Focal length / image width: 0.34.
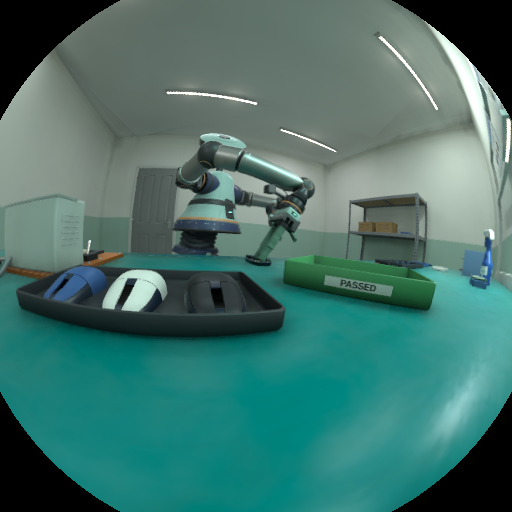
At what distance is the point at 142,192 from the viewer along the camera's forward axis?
2.46 m

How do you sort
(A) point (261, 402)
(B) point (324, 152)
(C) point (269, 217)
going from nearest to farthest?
(A) point (261, 402) → (C) point (269, 217) → (B) point (324, 152)

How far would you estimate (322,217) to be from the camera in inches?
144.73

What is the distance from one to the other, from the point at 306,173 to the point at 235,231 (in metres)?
3.27

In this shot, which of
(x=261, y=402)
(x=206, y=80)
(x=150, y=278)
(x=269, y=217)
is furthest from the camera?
(x=206, y=80)

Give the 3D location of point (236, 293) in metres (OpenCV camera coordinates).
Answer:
(-0.019, 0.036, 0.163)

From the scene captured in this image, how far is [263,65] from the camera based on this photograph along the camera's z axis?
1.01 m

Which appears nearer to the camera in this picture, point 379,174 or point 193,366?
point 193,366

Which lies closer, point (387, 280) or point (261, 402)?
point (261, 402)

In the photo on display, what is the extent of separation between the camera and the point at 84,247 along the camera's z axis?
178.8cm

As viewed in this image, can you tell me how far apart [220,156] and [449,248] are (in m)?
2.62

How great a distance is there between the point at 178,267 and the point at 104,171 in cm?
343.1

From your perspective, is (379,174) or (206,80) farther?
(379,174)

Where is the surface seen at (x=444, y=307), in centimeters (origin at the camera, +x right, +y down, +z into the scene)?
(28.9, 7.9, 14.5)

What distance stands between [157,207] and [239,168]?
2792 mm

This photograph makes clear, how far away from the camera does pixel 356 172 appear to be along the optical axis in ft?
8.85

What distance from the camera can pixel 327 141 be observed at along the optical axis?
8.040 feet

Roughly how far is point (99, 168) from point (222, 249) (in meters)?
2.76

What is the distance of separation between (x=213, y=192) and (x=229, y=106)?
6.673 ft

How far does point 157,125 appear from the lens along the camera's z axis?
2.03 meters

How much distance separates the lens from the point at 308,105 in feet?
5.31

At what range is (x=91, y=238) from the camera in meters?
1.99

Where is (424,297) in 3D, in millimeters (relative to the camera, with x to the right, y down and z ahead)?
(222, 55, 149)
